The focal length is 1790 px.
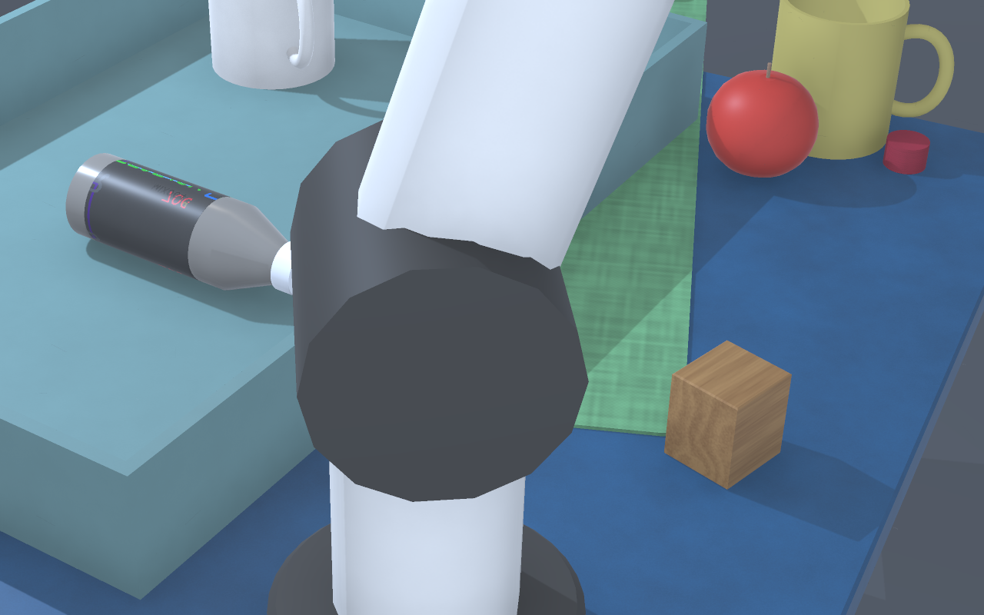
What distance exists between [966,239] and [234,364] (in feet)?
1.58

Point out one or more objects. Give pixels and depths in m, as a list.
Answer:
- cap [906,151]: 1.219 m
- block [726,413]: 0.914 m

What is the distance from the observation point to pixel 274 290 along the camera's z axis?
3.526ft

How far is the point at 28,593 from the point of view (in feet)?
2.81

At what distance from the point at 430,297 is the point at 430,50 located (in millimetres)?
89

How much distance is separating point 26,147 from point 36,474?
0.42 meters

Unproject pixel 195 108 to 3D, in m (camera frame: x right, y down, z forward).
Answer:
(-0.210, -0.141, 1.269)

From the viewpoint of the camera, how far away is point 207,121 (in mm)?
1252

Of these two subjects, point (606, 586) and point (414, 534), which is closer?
point (414, 534)

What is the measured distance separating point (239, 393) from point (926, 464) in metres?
1.43

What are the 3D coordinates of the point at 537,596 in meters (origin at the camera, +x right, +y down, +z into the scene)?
(0.021, 0.131, 0.814)

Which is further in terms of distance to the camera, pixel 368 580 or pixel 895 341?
pixel 895 341

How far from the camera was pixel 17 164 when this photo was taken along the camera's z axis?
1194 mm

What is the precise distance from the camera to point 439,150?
2.135 ft

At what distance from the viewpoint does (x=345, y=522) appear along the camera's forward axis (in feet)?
2.48

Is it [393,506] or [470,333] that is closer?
[470,333]

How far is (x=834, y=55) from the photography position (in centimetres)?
120.1

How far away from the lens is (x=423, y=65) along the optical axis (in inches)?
25.61
